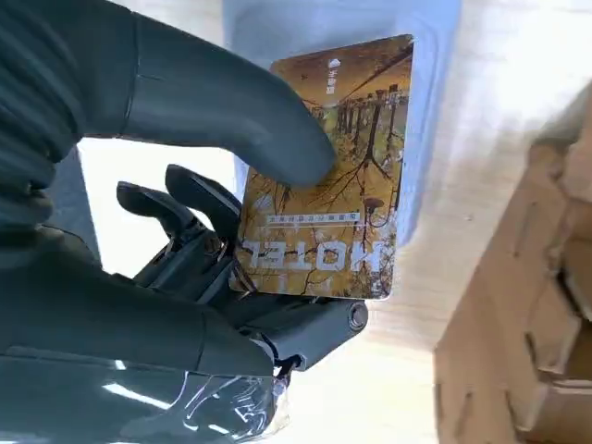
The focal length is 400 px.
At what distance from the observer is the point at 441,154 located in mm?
207

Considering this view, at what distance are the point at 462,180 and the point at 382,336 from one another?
0.426 ft

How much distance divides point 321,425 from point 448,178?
0.25 meters

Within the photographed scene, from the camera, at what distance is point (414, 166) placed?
21.2cm

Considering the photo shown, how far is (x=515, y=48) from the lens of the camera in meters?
0.17

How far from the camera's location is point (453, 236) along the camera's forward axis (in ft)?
0.76

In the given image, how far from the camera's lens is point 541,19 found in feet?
0.54

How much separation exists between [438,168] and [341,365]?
0.17 meters

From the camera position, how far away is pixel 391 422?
33.3cm

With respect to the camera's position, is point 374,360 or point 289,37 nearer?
point 289,37

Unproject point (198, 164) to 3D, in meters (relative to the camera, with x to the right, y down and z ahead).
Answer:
(-0.056, -0.033, 0.237)

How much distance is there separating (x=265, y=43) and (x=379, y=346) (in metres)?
0.21

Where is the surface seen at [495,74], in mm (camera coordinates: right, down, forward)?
(94, -69, 180)

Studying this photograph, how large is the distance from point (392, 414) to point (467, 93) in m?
0.26

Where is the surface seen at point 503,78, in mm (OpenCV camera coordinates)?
(98, -68, 180)

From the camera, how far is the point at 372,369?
0.30 m

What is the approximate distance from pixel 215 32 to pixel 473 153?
0.14 metres

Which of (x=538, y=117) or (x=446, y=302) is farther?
(x=446, y=302)

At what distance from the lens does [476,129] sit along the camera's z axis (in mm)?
195

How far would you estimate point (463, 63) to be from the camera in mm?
180

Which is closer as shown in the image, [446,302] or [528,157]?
[528,157]
